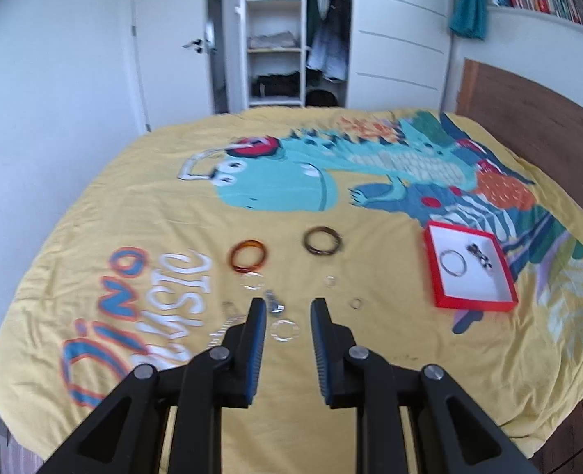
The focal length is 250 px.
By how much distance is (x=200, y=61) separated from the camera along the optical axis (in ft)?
4.611

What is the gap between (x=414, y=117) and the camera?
1060 mm

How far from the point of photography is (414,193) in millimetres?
653

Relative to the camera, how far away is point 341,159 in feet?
2.572

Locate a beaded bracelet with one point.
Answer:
(481, 255)

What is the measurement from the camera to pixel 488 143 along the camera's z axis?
797 millimetres

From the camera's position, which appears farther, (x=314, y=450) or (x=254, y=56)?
(x=254, y=56)

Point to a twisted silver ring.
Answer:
[285, 330]

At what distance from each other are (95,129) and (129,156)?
103.9 cm

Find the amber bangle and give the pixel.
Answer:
[247,257]

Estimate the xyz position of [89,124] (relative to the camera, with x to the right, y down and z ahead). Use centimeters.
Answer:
(-149.4, -84.4, 128.0)

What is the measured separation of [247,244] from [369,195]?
34.5 cm

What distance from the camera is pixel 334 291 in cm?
43.3

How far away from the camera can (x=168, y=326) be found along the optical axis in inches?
14.15

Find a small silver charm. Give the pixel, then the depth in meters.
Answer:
(274, 304), 0.415 meters

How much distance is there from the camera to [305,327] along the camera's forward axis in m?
0.382

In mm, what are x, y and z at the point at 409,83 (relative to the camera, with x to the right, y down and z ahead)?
(803, -1048, 1348)

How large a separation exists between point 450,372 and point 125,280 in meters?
0.617

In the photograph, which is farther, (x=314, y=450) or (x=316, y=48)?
(x=316, y=48)

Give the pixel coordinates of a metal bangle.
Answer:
[453,263]

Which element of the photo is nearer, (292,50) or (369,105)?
(292,50)

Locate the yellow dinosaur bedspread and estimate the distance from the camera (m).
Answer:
[136,204], 0.605 m

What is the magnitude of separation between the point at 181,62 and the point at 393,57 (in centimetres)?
151.2
